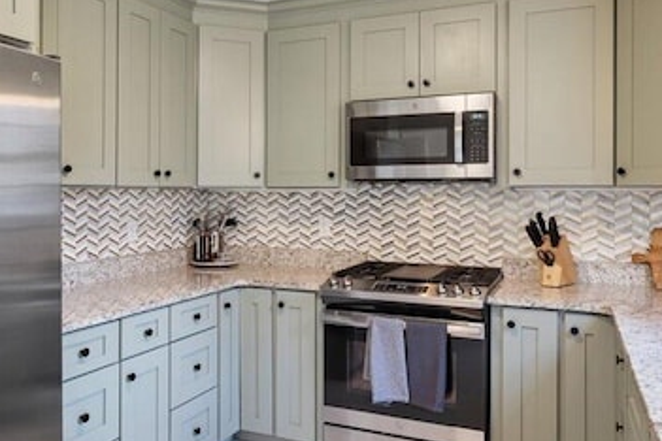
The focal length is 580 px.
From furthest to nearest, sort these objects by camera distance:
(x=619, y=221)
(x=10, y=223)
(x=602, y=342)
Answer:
(x=619, y=221) → (x=602, y=342) → (x=10, y=223)

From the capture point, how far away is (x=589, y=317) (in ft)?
8.08

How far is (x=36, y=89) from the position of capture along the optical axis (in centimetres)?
163

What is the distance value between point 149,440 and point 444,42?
2.29 m

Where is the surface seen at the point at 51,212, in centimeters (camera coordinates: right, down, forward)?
(-84, -3, 170)

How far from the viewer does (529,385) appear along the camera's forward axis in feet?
8.46

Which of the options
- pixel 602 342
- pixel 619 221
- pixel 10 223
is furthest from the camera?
pixel 619 221

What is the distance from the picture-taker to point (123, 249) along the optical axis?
3.06 metres

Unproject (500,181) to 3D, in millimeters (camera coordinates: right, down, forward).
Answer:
(821, -197, 2873)

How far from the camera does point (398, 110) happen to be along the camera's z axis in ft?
9.64

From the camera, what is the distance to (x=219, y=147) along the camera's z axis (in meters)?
3.19

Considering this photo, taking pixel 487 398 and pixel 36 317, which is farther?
pixel 487 398

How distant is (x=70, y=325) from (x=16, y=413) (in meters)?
0.40

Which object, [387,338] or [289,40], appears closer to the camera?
[387,338]

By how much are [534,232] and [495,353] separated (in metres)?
0.63

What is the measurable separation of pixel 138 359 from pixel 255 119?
148 centimetres

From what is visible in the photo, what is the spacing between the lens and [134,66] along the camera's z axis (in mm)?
2658

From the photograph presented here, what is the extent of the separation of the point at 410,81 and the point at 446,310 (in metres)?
1.16

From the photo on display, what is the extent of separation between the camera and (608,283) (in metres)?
2.95

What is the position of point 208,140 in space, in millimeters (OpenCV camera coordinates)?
(-683, -450, 3159)

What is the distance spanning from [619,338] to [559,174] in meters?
0.88

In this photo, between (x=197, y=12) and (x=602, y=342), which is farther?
(x=197, y=12)

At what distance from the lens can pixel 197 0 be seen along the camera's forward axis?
3073 millimetres
